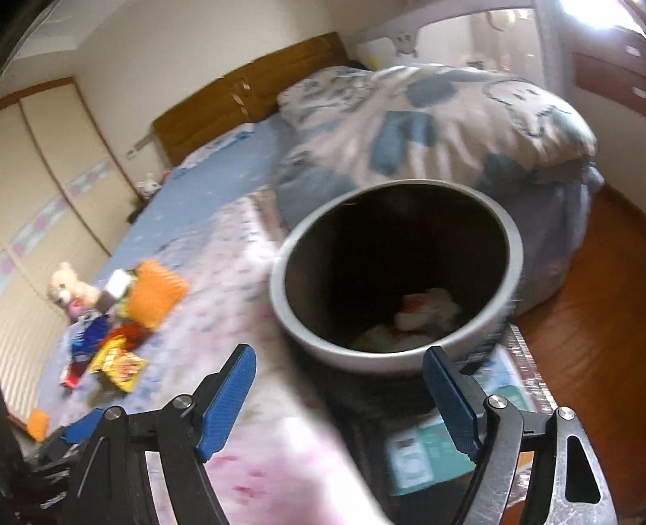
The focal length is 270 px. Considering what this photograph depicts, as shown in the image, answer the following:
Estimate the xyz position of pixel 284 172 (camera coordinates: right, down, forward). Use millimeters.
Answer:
(-63, -147, 414)

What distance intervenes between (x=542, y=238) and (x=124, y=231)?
2.725 meters

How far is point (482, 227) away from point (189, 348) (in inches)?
11.70

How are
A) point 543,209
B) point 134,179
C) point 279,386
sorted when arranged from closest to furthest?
point 279,386
point 543,209
point 134,179

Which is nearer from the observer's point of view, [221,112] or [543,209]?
[543,209]

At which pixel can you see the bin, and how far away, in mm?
(511, 257), 146 mm

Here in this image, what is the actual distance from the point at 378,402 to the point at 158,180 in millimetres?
2727

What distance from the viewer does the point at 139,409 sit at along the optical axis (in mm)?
195

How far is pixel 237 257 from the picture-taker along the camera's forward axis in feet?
1.008

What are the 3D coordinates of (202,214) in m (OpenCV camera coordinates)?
(-0.389, -0.156, 0.786)

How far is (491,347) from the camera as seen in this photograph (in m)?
0.140

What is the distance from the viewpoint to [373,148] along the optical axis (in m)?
0.336

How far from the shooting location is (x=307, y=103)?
115.8 cm

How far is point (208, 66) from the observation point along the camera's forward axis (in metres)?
1.636

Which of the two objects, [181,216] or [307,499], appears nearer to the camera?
[307,499]

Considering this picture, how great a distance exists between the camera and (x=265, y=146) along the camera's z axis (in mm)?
1147

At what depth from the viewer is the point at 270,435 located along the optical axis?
139 millimetres

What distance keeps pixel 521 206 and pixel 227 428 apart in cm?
50.4
